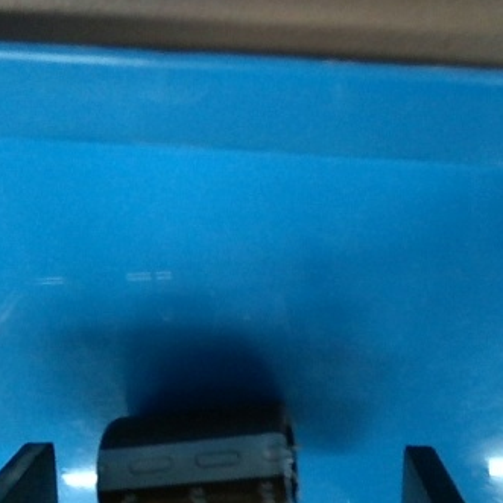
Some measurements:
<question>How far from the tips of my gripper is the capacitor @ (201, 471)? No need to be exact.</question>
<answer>3 cm.</answer>
